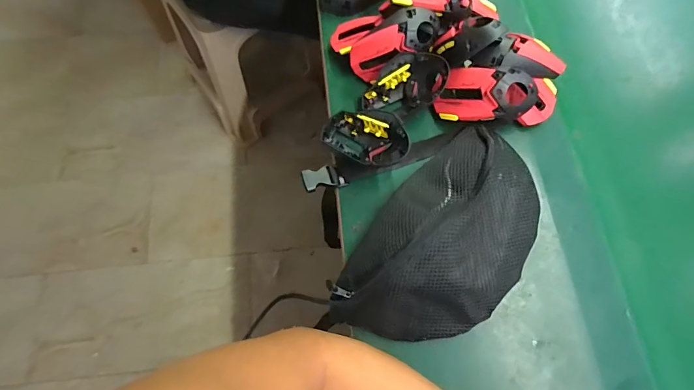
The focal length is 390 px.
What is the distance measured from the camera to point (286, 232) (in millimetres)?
1207

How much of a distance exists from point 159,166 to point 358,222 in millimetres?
997

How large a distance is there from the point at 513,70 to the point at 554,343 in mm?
306

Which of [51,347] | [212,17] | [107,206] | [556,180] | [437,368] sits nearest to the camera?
[437,368]

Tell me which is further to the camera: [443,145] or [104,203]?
[104,203]

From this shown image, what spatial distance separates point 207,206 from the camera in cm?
122.7

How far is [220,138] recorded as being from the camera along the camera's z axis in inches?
51.10

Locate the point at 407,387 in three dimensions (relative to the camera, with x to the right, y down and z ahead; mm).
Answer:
(56, 178, 362)

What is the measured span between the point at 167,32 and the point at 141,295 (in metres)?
0.844

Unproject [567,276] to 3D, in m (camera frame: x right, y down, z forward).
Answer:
(0.244, 0.090, 0.435)

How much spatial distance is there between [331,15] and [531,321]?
0.484 meters

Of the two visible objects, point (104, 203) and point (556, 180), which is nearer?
point (556, 180)

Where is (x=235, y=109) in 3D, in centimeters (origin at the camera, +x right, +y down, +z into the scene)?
(-32.2, -24.7, 113.0)

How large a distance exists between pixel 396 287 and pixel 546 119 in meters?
0.293

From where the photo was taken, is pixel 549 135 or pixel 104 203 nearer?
pixel 549 135

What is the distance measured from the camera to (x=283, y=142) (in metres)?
1.220

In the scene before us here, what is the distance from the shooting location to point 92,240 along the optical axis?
43.72 inches

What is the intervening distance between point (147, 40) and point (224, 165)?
0.503m

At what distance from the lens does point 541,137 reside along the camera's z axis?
494mm

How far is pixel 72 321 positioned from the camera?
105.7 centimetres

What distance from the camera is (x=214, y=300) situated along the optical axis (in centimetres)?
111.8

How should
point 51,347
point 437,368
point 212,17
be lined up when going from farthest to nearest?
point 51,347 > point 212,17 > point 437,368

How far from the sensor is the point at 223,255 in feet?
3.869
